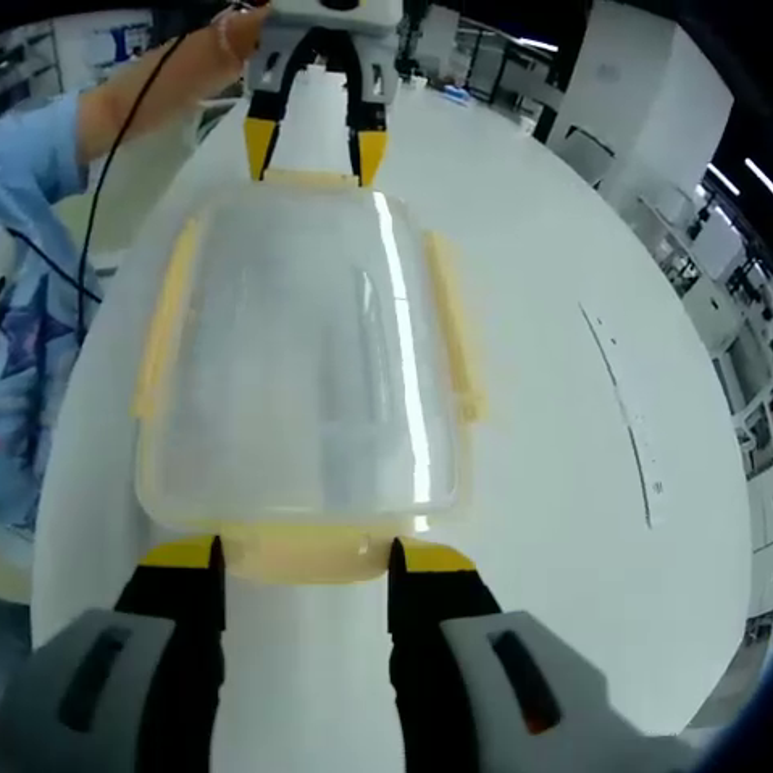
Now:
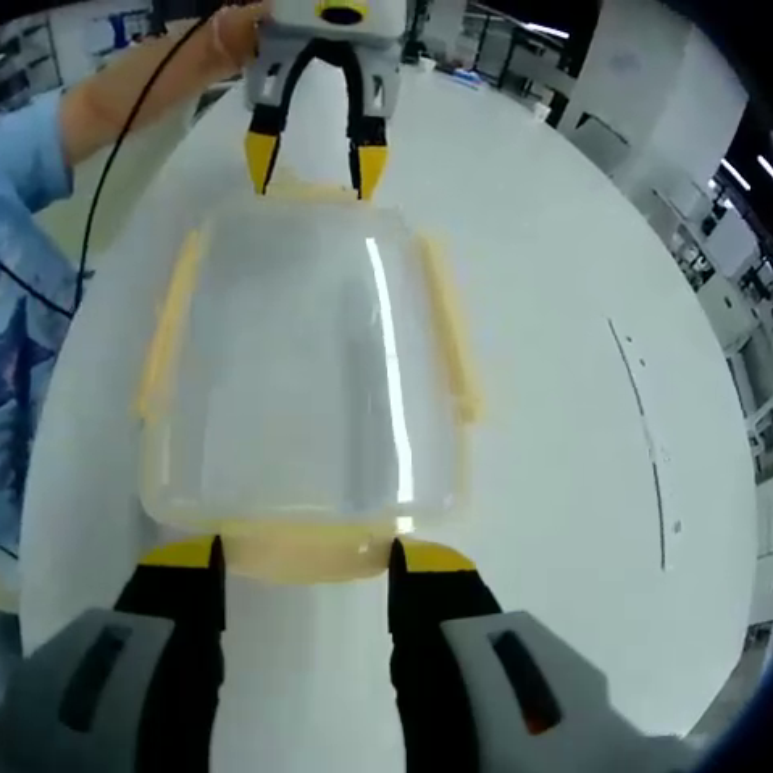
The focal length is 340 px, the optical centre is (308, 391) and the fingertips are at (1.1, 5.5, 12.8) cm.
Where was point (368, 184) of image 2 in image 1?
[369, 170]
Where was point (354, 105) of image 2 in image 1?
[353, 95]
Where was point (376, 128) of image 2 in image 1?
[376, 114]
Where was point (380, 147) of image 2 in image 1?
[380, 132]
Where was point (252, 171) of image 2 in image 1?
[250, 156]
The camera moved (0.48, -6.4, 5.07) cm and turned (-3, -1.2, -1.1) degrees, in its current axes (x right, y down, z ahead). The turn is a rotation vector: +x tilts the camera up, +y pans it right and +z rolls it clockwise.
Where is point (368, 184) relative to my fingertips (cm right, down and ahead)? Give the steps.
Match in image 1: (369, 170)
Lens distortion: too large to triangulate
Depth by eye ≈ 19.4 cm
Right of the camera ≈ 4.0 cm
Down from the camera ≈ -13.8 cm
From the fingertips = (right, down, depth) - fingertips = (4.0, -13.8, 19.4) - (1.1, 5.5, 12.8) = (2.9, -19.3, 6.6) cm
Is that point where the fingertips would close? no
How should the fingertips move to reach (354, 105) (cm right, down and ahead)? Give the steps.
Match in image 1: (353, 95)
Lens distortion: too large to triangulate
Depth by eye ≈ 16.7 cm
Right of the camera ≈ 3.1 cm
Down from the camera ≈ -19.3 cm
From the fingertips = (right, down, depth) - fingertips = (3.1, -19.3, 16.7) - (1.1, 5.5, 12.8) = (2.0, -24.8, 3.9) cm
Is that point where the fingertips would close? no
